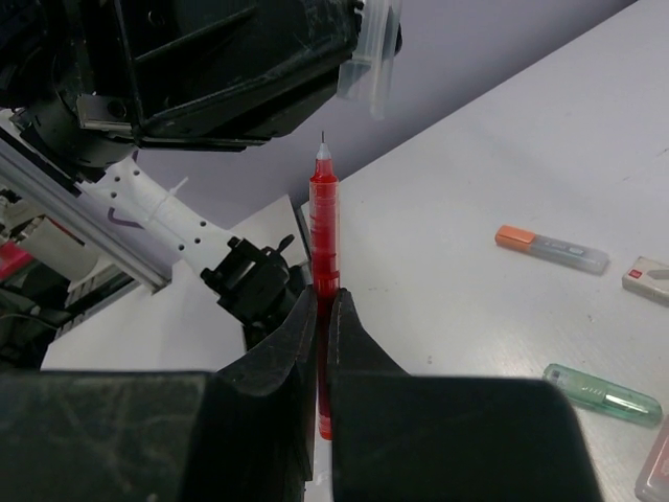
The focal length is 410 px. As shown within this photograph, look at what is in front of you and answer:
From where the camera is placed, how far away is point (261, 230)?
73.0 centimetres

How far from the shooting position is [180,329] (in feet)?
2.212

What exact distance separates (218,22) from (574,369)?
0.387 meters

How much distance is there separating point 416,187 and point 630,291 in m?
0.317

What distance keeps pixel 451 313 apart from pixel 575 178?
0.752 ft

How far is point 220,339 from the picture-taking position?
2.014 ft

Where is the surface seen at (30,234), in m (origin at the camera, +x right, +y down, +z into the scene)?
(-0.684, -0.029, 0.887)

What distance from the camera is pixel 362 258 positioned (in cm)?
58.2

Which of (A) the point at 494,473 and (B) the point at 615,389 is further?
(B) the point at 615,389

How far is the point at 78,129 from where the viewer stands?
20.4 cm

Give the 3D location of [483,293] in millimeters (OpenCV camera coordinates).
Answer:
(156, 51, 457)

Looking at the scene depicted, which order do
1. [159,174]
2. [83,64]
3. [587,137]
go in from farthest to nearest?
[159,174], [587,137], [83,64]

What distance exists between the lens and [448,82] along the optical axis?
2.355ft

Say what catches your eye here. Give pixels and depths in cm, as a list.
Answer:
- white eraser [653, 280]: 36.6 cm
- orange-capped marker [551, 246]: 44.0 cm
- thin red pen [325, 231]: 13.3 cm

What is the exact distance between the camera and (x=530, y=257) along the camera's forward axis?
45.8cm

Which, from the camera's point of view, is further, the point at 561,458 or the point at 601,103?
the point at 601,103

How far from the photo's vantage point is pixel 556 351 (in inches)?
15.04

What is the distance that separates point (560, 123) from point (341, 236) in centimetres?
34.9
